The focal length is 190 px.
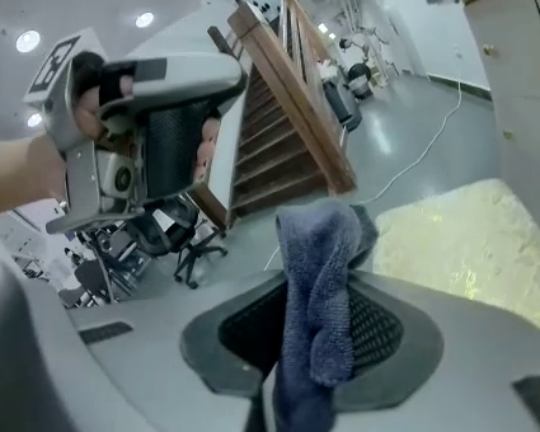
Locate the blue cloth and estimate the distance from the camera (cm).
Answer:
[317, 319], 8.6 cm

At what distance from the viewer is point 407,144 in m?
1.103

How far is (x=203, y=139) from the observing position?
0.148 metres

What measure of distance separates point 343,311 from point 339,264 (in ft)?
0.072

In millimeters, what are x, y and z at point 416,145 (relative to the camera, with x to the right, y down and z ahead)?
(1001, -462, 1022)

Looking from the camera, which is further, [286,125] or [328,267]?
[286,125]

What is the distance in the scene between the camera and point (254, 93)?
8.346ft

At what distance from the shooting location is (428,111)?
117.7 cm

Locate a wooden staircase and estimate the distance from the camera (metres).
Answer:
(297, 113), 0.992 metres

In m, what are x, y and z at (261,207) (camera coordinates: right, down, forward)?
(-0.088, -0.079, 1.921)

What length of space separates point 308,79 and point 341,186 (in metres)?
0.927

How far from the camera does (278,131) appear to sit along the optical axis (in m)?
1.948

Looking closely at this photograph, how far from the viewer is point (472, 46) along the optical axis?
1.685 feet

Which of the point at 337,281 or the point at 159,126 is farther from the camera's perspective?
the point at 159,126

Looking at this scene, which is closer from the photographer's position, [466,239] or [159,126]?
[159,126]

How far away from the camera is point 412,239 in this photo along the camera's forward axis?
25.1cm

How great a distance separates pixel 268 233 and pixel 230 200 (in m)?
0.841

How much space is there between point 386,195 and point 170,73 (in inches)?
43.26

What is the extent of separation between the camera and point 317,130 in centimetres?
102.0
